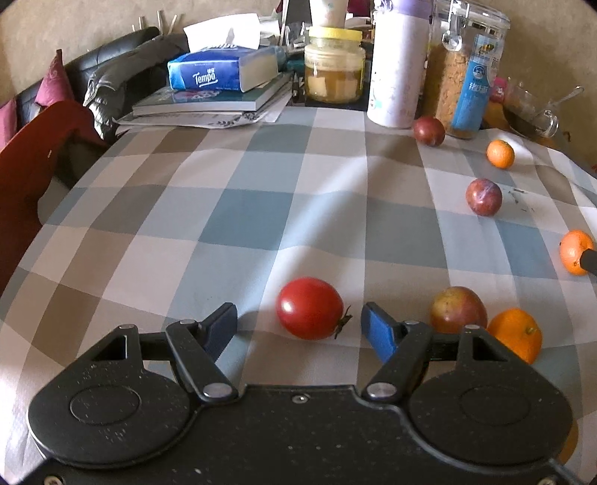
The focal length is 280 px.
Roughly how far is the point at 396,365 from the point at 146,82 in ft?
2.46

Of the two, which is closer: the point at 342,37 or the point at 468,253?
the point at 468,253

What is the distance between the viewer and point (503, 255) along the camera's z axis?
190 millimetres

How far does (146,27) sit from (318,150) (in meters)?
1.71

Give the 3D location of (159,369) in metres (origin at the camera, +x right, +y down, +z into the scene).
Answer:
(-0.083, 0.075, 0.136)

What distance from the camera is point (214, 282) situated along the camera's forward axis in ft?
0.59

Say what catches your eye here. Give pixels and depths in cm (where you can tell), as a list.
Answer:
- reddish apple [457,307]: 13.2 cm
- red chair [33,157]
- checked tablecloth [261,208]: 22.6 cm
- orange [516,334]: 11.8 cm
- red tomato [309,307]: 13.9 cm
- yellow-lidded jar [333,67]: 32.1 cm

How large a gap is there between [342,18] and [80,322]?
1.674 ft

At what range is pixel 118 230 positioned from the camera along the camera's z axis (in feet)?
0.70

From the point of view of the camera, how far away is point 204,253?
197 mm

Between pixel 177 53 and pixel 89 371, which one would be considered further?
pixel 177 53

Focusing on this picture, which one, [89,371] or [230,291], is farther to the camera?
[230,291]

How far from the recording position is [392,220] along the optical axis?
0.21 metres

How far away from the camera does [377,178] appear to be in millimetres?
246

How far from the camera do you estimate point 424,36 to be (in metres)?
0.23

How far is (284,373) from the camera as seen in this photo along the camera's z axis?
140 millimetres

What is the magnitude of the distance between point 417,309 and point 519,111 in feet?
1.18

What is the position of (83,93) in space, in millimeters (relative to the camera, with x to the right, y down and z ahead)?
(-1005, -691, 848)
